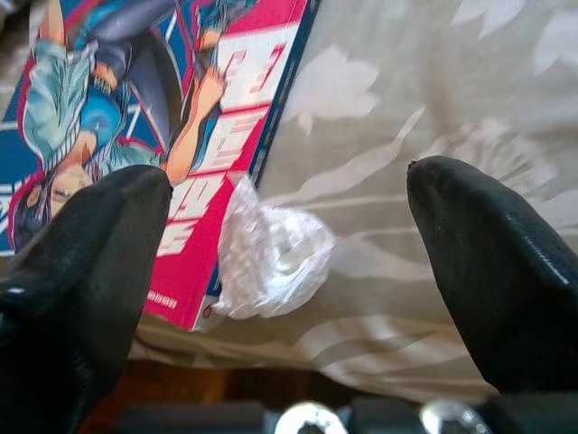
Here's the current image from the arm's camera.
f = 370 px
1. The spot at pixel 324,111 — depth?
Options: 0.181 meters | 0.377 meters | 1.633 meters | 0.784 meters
0.181 meters
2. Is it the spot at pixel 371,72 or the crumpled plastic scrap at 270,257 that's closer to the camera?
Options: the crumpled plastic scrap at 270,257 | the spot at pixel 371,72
the crumpled plastic scrap at 270,257
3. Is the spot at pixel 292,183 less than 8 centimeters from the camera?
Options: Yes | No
No
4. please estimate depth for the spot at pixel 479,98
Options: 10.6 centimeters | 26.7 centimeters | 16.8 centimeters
16.8 centimeters
